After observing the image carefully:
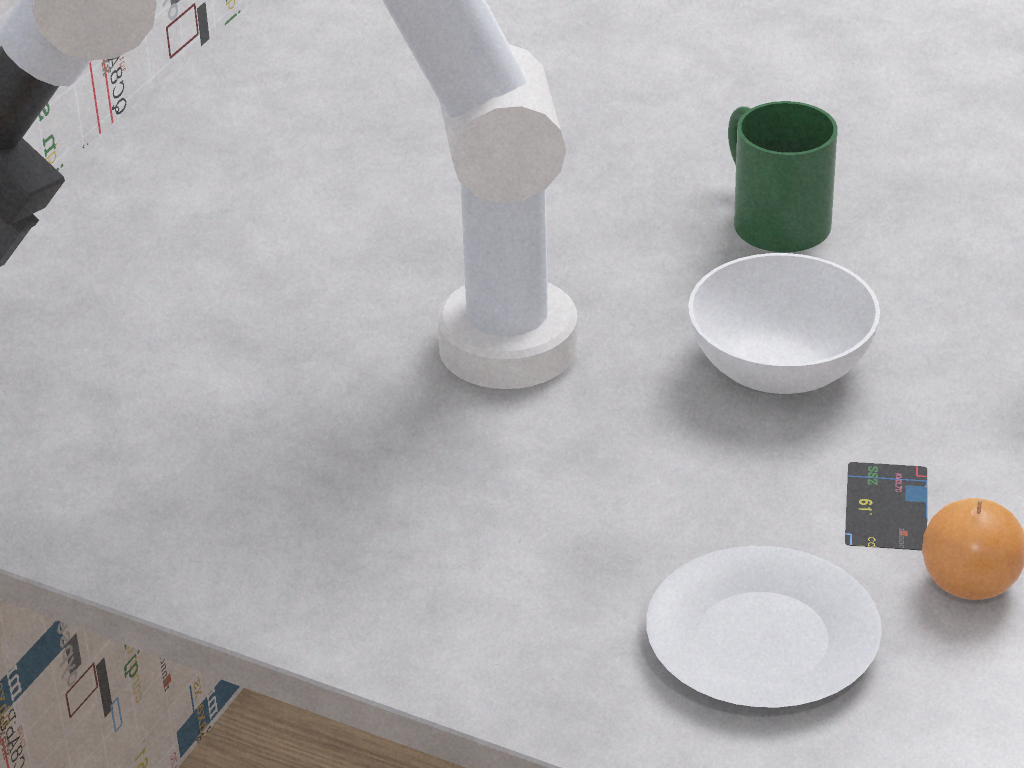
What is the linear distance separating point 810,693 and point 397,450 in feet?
1.210

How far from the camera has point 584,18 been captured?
7.411 feet

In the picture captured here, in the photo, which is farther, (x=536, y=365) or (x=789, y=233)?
(x=789, y=233)

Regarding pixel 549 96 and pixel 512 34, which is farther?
pixel 512 34

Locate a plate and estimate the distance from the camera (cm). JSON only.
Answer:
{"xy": [763, 626], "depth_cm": 164.3}

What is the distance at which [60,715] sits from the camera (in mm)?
2327

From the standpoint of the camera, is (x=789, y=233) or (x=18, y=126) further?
(x=789, y=233)

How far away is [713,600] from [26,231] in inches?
20.42

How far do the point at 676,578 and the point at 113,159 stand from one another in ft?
2.245

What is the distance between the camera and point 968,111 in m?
2.124

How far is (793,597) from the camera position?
5.457 ft

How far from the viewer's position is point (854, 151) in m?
2.081

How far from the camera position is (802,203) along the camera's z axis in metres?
1.947

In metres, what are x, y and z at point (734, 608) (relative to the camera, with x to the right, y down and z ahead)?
(0.143, 0.144, 1.657)

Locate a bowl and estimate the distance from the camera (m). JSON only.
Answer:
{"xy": [783, 321], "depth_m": 1.889}

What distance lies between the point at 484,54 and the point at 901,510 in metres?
0.413

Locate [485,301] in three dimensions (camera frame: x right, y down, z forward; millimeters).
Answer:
(-19, -58, 1825)

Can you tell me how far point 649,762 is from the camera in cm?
155.8

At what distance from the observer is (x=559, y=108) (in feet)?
7.033
